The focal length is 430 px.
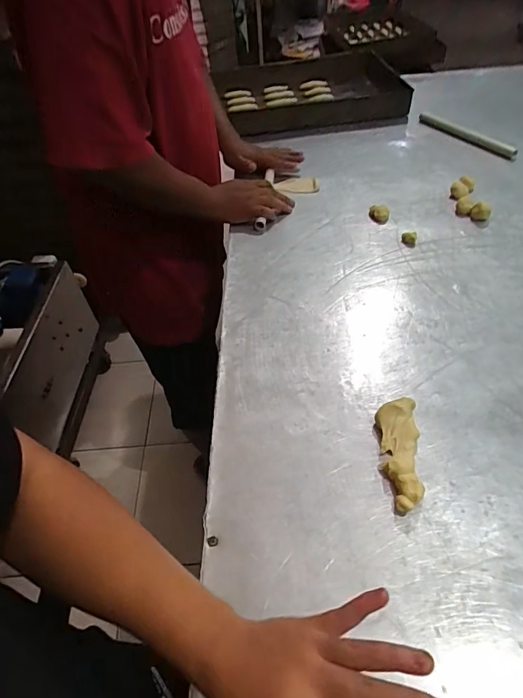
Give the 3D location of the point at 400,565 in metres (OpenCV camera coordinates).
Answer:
(0.134, 0.208, 0.415)

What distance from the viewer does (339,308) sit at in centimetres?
65.7

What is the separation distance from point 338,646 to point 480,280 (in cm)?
57.8

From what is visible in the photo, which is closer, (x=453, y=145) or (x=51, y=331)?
(x=453, y=145)

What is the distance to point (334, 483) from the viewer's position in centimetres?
47.7

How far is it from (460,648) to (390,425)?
216 millimetres

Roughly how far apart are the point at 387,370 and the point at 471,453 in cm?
14.2

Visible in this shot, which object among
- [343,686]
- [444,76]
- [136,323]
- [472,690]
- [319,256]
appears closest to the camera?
[343,686]

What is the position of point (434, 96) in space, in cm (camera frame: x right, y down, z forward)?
(49.9, -72.6, 126.5)

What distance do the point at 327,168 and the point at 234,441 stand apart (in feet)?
2.257

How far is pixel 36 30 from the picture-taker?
1.887 feet

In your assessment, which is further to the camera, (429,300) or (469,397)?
(429,300)

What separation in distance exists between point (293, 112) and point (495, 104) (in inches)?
27.15

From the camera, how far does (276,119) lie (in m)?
1.059

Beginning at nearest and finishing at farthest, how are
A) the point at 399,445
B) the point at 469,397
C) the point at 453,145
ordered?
the point at 399,445, the point at 469,397, the point at 453,145

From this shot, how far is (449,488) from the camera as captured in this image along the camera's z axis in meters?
0.462

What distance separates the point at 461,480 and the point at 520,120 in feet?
4.297

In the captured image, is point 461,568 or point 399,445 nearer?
point 461,568

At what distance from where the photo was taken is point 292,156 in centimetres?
91.3

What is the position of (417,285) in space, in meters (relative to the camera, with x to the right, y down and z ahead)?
(0.246, -0.100, 0.690)

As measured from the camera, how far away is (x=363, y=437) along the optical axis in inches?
20.05

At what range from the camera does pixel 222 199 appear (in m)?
0.795

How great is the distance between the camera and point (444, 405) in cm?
53.2
